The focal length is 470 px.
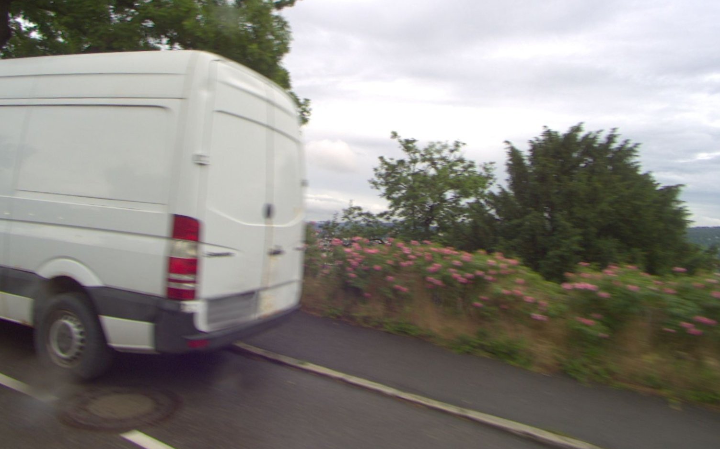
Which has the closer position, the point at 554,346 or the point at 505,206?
the point at 554,346

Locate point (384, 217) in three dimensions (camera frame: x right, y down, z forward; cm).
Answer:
(117, -34, 2389)

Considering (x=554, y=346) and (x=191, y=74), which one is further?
(x=554, y=346)

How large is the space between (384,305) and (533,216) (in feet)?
21.6

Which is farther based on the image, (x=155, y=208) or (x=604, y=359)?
(x=604, y=359)

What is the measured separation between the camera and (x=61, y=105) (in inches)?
146

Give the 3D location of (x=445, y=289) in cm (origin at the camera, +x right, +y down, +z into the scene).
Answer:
(127, 94, 721)

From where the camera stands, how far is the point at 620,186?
1248 centimetres

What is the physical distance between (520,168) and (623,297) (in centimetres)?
864

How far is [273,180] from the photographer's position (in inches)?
163

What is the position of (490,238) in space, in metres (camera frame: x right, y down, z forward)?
(3.68, 0.39, 13.75)

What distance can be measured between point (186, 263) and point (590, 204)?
36.3 feet

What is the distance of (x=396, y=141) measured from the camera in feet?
84.0

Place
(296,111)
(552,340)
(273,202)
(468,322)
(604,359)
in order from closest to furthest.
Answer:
(273,202) < (296,111) < (604,359) < (552,340) < (468,322)

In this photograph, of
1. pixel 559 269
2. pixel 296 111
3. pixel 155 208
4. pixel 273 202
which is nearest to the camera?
pixel 155 208

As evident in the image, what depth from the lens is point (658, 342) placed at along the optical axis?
18.8 ft

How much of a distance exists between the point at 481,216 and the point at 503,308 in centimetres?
836

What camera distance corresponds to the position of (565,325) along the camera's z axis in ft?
19.6

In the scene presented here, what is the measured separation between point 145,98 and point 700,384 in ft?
19.3

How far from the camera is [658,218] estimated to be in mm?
12838

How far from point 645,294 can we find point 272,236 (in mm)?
4063

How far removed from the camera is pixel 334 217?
88.3 feet

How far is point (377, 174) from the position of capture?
87.1 ft
